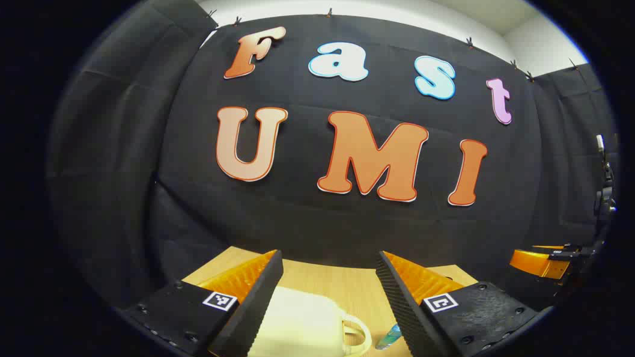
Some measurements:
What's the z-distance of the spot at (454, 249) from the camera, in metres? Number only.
0.725
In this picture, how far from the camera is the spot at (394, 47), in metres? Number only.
0.639
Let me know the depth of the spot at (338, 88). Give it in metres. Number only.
0.685
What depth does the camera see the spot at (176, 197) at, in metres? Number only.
0.774
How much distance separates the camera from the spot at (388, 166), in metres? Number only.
0.691
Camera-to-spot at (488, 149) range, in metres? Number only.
0.648
